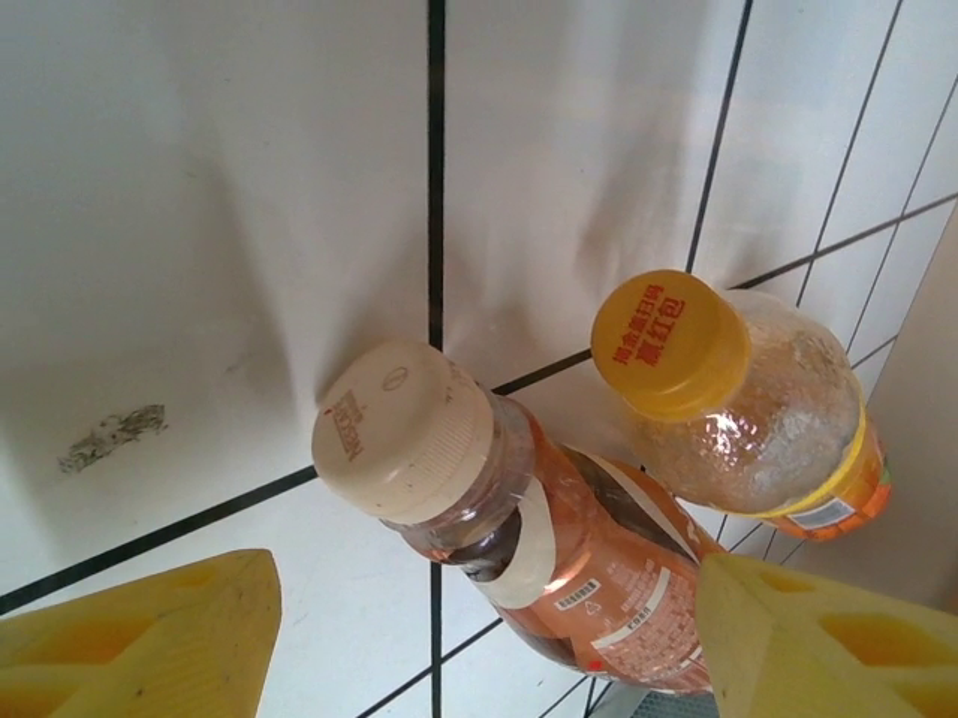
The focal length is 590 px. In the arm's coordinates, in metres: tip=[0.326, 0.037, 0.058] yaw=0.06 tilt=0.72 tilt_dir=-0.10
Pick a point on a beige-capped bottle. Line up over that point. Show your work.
Beige-capped bottle: at (509, 524)
Going straight down, the gripper lands at: (423, 518)
Error right in the picture ≈ 0.017 m
Error up in the picture ≈ -0.009 m
Picture right, in the arm's axes = (cos(yaw), sin(yaw)) = (cos(0.06), sin(0.06)) = (0.998, 0.060)
Picture up, in the arm's axes = (-sin(yaw), cos(yaw)) = (-0.060, 0.998)
Move = error right * picture right + error up * picture up = 0.017 * (0.998, 0.060) + (-0.009) * (-0.060, 0.998) = (0.018, -0.008) m
New position = tip + move = (0.326, 0.037) + (0.018, -0.008) = (0.344, 0.029) m
Length of the move = sqrt(0.018^2 + (-0.008)^2) = 0.01970 m
Already lined up (within 0.02 m)? 0.01970 < 0.02, so yes
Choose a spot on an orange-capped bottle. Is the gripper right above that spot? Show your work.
Orange-capped bottle: at (749, 404)
Going straight down, the gripper lands at: (423, 518)
Error right in the picture ≈ 0.083 m
Error up in the picture ≈ -0.005 m (measured in the arm's xy plane; from this camera angle, the point appears above the landing spot)
Picture right, in the arm's axes = (cos(yaw), sin(yaw)) = (cos(0.06), sin(0.06)) = (0.998, 0.060)
Picture up, in the arm's axes = (-sin(yaw), cos(yaw)) = (-0.060, 0.998)
Move = error right * picture right + error up * picture up = 0.083 * (0.998, 0.060) + (-0.005) * (-0.060, 0.998) = (0.083, 0.000) m
New position = tip + move = (0.326, 0.037) + (0.083, 0.000) = (0.409, 0.037) m
Length of the move = sqrt(0.083^2 + 0.000^2) = 0.083 m
Lined up (within 0.02 m)? 0.083 >= 0.02, so no
